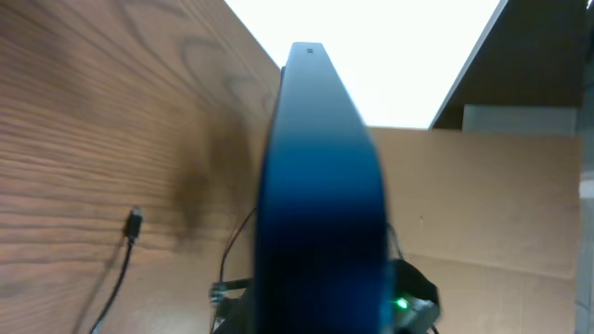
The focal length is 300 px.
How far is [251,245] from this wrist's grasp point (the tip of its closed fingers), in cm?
51.8

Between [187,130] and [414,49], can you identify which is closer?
[187,130]

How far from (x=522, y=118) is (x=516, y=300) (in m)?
0.562

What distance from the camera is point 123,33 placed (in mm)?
274

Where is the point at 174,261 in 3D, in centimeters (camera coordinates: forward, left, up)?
(37.5, 15.6, -11.7)

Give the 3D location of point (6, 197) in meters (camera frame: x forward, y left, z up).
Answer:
(0.201, 0.197, -0.020)

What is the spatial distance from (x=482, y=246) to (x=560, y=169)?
0.305 meters

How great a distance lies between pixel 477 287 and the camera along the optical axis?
88.3cm

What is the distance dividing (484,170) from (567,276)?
1.151 ft

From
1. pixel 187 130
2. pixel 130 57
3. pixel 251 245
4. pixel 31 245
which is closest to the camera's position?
pixel 31 245

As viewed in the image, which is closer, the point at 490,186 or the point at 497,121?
the point at 490,186

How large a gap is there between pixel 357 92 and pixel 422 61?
0.209 m

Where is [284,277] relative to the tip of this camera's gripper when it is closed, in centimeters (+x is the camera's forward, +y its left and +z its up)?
(-5.0, 0.1, 1.7)

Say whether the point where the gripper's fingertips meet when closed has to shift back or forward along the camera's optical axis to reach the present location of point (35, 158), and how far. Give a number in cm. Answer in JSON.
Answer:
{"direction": "forward", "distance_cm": 12.0}

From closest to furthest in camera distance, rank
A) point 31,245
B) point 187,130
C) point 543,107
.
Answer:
point 31,245 → point 187,130 → point 543,107

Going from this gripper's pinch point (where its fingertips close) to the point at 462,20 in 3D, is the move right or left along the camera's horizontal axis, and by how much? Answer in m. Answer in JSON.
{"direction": "right", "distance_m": 0.225}

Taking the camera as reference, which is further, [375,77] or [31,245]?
[375,77]

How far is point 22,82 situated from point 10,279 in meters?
0.137

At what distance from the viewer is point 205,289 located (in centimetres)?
45.1

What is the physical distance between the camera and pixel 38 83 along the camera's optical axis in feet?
0.695

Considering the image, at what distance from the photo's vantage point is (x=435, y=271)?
0.922m

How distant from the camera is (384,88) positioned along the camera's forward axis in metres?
0.689

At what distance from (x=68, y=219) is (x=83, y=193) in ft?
0.076

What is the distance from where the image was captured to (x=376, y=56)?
0.538 metres

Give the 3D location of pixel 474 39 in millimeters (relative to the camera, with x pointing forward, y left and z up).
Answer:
(454, -266, 195)

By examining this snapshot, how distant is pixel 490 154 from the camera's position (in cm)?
91.2

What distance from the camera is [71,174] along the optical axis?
0.241 meters
